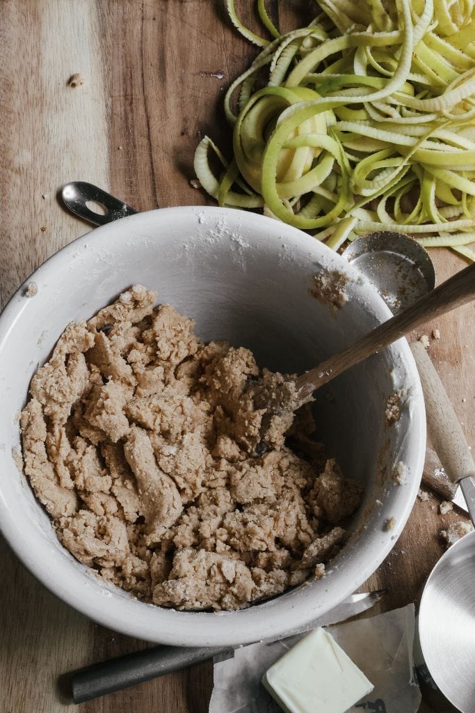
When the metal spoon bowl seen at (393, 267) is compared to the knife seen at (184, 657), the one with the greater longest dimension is the knife.
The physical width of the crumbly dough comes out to 17 centimeters.
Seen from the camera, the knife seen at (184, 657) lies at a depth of 52 centimeters.
